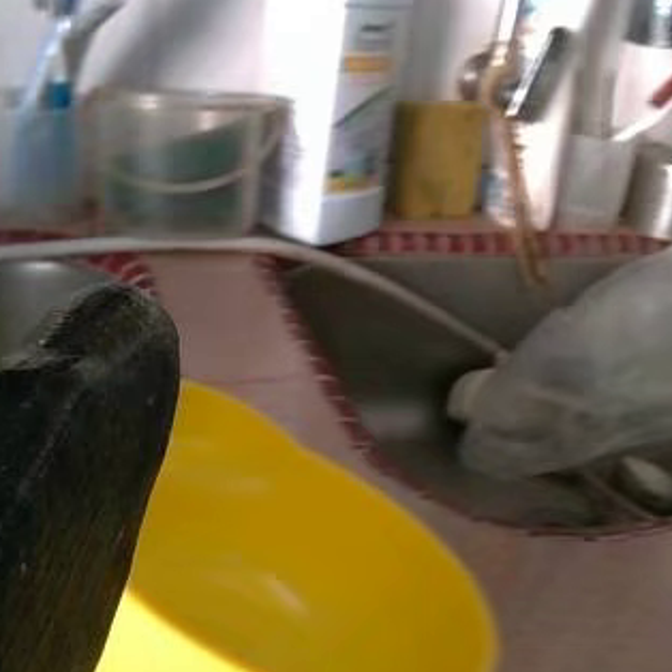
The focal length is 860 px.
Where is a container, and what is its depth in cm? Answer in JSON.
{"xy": [180, 159], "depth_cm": 52.0}
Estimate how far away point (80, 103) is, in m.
0.55
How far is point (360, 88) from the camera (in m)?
0.57
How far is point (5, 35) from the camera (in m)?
0.57
